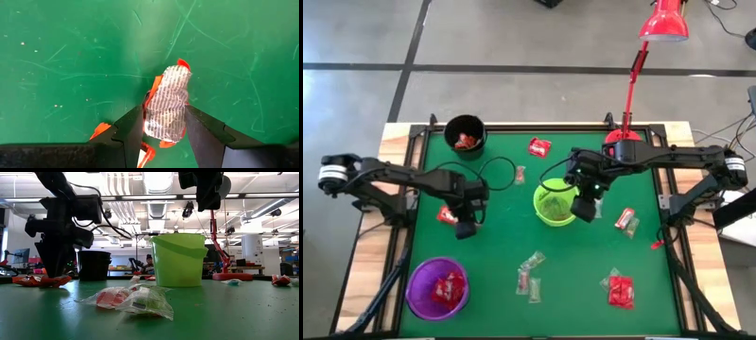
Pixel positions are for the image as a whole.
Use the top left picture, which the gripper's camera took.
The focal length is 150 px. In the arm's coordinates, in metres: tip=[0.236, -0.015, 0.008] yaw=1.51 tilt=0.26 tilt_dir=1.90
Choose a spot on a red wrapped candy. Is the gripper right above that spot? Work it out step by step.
Red wrapped candy: pixel (166, 105)
Spot straight below the gripper: (164, 111)
Offset right in the picture ≈ 0.001 m
Offset up in the picture ≈ 0.007 m
Picture right, in the arm's axes = (cos(yaw), sin(yaw)) = (cos(1.51), sin(1.51)) = (0.061, 0.998)
Picture up, in the arm's axes = (-sin(yaw), cos(yaw)) = (-0.998, 0.061)
Move = offset right × picture right + offset up × picture up = 0.001 × (0.061, 0.998) + 0.007 × (-0.998, 0.061) = (-0.007, 0.001) m
Goal = tip + move = (0.236, -0.015) + (-0.007, 0.001) = (0.229, -0.014) m
Length of the move = √((-0.007)² + 0.001²) = 0.007 m
Lined up (within 0.02 m)? 0.007 < 0.02, so yes
